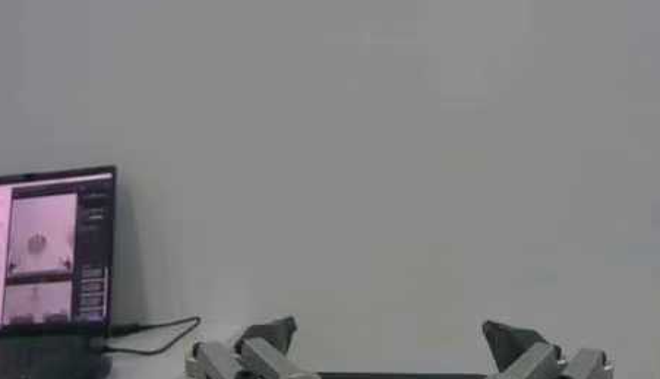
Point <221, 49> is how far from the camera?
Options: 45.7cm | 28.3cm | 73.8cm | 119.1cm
73.8cm
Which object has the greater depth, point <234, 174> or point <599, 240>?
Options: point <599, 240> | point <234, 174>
point <234, 174>
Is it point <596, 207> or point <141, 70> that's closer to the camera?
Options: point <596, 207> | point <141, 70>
point <596, 207>
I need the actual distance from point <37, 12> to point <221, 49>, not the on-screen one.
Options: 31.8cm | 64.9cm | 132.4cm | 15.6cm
31.8cm
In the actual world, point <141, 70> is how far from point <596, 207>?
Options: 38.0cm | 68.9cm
68.9cm
